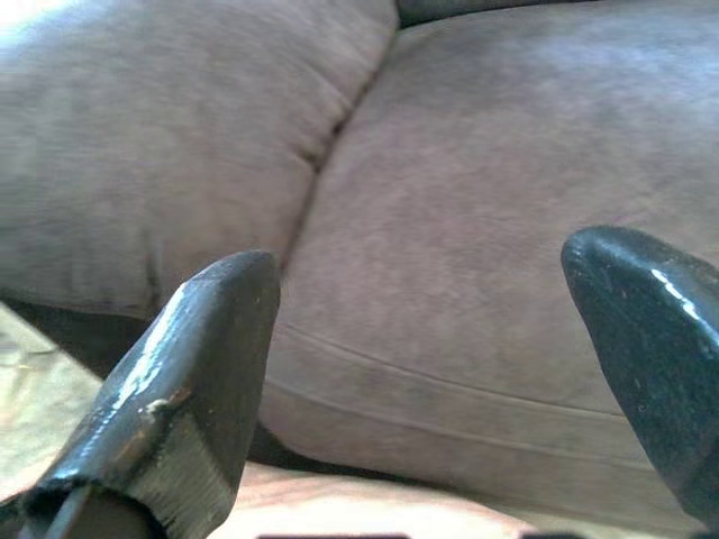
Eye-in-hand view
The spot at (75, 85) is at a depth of 232 millimeters.
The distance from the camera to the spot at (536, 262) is 260 millimeters.
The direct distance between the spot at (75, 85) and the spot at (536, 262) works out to 266 millimeters.
